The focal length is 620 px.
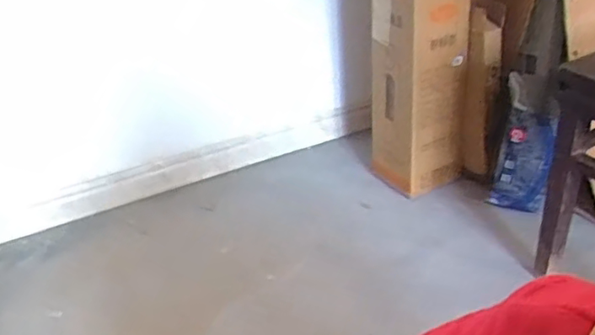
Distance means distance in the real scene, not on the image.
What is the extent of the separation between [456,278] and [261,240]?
49.4 centimetres

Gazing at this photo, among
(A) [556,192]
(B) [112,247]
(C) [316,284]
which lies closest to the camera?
(A) [556,192]

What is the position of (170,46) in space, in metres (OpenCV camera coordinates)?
(-0.326, -0.311, 1.582)

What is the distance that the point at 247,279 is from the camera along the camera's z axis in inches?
59.10

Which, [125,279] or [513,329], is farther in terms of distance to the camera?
[125,279]

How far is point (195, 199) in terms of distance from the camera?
1811mm

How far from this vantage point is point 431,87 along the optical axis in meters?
1.742

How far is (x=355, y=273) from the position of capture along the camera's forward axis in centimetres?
154.1

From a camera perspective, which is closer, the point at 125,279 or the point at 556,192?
the point at 556,192

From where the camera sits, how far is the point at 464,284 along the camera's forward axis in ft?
4.937

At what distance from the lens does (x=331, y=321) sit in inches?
57.70

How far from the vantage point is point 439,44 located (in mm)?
1730

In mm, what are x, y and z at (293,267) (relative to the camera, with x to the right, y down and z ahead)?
(-9, 247, 1520)

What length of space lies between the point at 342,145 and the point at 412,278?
57.0 centimetres

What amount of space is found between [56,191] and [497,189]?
1.258 meters

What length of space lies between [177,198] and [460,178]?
84.1 centimetres

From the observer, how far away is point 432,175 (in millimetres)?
1826

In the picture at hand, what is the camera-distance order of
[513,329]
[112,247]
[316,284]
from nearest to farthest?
[513,329], [316,284], [112,247]

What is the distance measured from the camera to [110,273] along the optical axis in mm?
1574

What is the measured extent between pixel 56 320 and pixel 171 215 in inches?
17.59

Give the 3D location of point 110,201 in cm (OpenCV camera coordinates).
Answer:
(-54.7, 10.0, 180.3)

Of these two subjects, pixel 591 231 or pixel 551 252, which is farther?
pixel 591 231

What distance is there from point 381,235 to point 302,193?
0.249m
